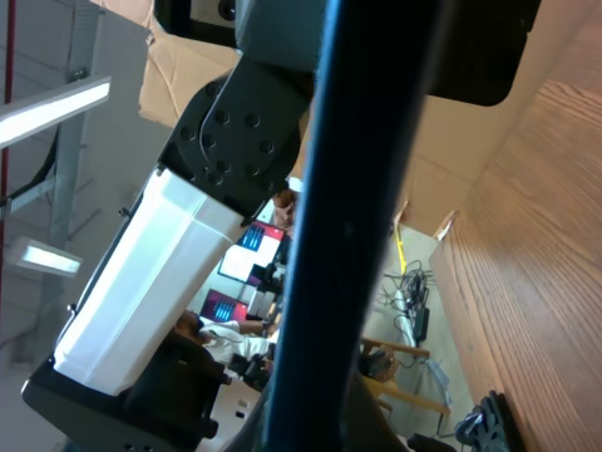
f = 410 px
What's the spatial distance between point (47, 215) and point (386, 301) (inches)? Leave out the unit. 112.3
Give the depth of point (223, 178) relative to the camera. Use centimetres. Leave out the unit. 20.0
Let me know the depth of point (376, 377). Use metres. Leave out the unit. 2.038
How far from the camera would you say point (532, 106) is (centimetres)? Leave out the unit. 70.0
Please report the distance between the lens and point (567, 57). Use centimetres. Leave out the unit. 64.8
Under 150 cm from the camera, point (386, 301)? no
